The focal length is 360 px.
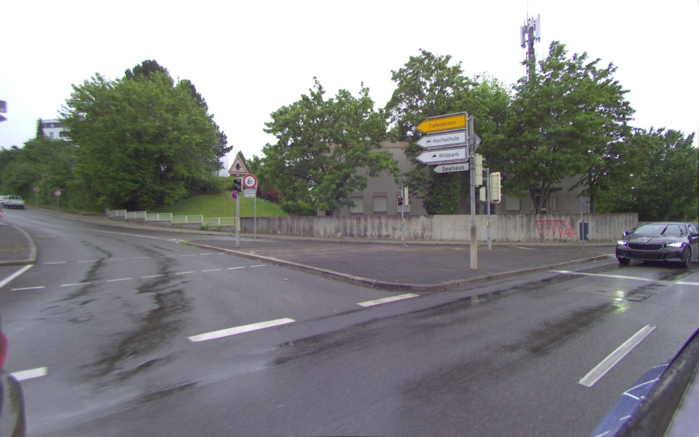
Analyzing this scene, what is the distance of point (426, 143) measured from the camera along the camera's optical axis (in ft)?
35.0

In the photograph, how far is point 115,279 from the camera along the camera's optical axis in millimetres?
8405

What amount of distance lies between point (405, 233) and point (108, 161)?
99.8ft

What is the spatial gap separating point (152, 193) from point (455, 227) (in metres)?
31.9

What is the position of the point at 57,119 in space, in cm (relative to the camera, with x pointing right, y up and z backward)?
(-2787, 886, -3509)

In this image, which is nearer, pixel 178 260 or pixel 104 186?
pixel 178 260

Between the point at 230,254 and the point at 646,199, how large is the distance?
56.2 metres

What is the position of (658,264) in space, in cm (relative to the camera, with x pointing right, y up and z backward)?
(1035, -160, -1193)

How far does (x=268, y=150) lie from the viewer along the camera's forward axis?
29.7 metres

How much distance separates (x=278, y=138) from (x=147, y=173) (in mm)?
18207

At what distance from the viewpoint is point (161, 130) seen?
39.2m

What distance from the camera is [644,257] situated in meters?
12.0

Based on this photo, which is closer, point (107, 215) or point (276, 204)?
point (107, 215)

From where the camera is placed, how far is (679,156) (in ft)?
132

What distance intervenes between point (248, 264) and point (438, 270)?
564 centimetres

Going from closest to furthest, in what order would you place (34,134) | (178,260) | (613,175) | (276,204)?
(178,260) → (613,175) → (276,204) → (34,134)

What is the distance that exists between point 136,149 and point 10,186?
51.6m

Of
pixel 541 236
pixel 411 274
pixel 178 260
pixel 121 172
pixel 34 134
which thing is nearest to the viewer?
pixel 411 274

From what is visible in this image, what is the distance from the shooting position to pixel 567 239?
84.8ft

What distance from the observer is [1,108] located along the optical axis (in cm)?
1080

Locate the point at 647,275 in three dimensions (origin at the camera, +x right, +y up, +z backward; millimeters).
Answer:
(8141, -1567, -9712)

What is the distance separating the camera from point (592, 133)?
2422 cm

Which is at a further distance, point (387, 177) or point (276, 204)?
point (276, 204)
